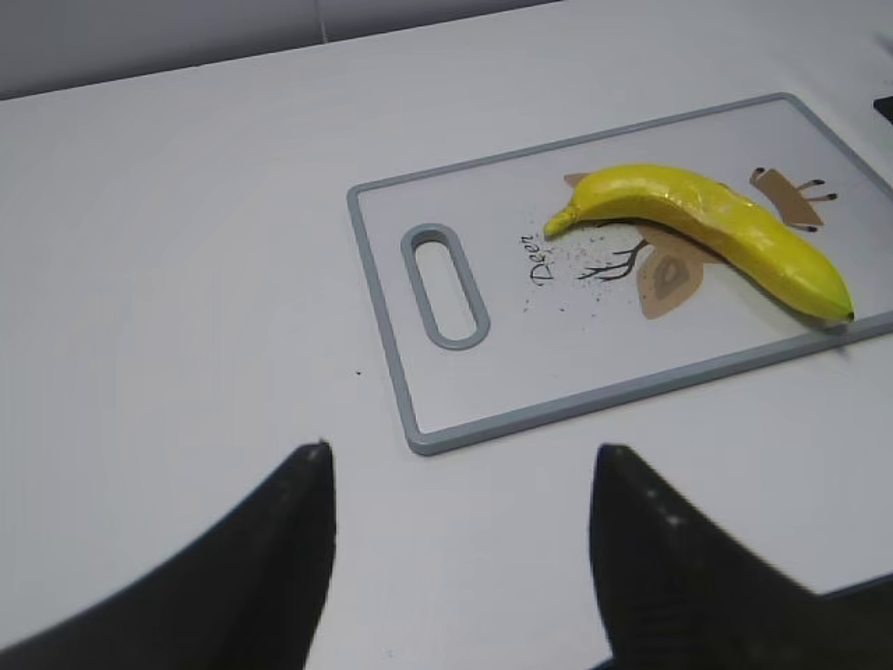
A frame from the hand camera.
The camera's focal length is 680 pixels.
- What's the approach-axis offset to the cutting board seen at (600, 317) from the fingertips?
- 0.291m.
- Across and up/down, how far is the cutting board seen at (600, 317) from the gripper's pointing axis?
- Right by 0.088m / down by 0.076m.
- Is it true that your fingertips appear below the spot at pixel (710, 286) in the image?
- Yes.
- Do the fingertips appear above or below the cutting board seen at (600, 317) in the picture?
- Below.
